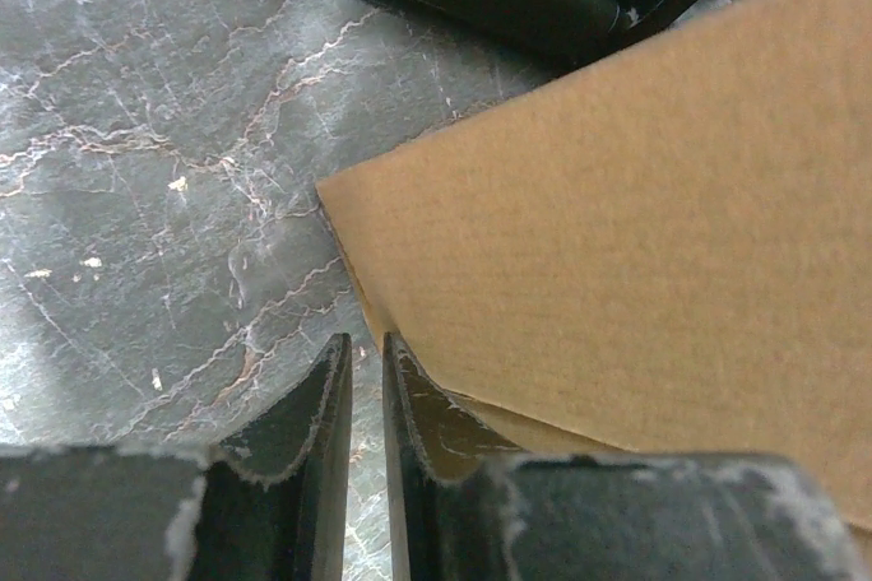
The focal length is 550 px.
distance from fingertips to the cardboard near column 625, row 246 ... 3.1 in
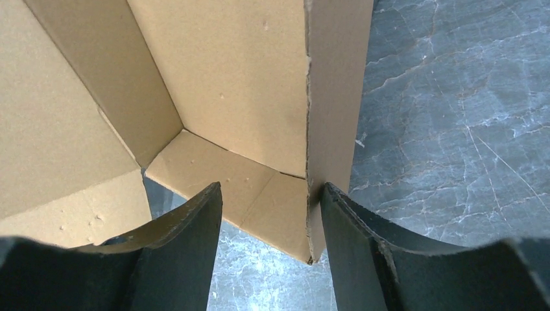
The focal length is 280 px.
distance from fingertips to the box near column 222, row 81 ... 3.6 in
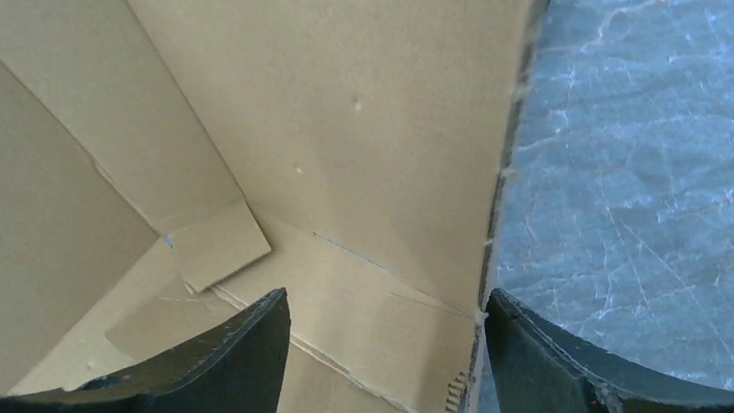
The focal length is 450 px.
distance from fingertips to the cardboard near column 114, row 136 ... 7.1 in
